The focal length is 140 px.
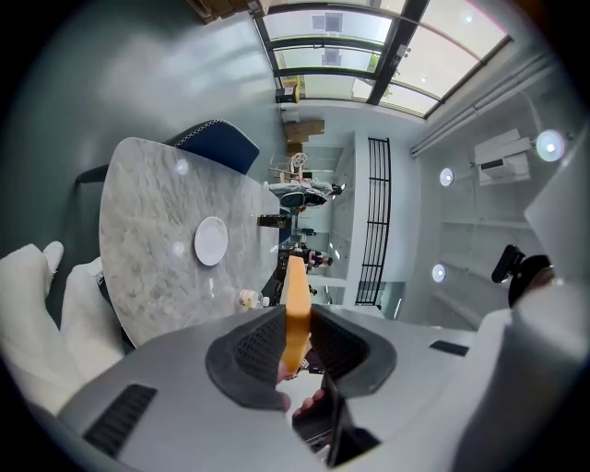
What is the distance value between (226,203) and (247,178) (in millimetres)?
194

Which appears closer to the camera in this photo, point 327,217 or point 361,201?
point 361,201

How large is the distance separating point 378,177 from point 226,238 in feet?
15.84

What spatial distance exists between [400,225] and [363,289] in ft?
8.43

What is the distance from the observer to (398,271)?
4321mm

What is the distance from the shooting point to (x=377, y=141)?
3706mm

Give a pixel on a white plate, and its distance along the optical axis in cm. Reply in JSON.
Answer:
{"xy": [211, 241], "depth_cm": 40.1}

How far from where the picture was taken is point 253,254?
772 millimetres

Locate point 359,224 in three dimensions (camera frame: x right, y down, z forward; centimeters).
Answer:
(190.0, -35.3, 412.8)

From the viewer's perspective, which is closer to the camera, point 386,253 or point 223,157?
point 223,157

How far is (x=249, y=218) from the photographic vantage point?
66.8 centimetres

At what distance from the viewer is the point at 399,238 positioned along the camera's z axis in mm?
4162

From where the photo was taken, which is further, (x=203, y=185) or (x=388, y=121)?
(x=388, y=121)

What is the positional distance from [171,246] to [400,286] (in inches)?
246.18

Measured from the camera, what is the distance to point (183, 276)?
0.30 metres

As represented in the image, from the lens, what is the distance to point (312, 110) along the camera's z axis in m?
2.84

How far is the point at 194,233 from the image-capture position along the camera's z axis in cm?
33.7

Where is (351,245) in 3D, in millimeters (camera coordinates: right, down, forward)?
(1646, 314, 4190)
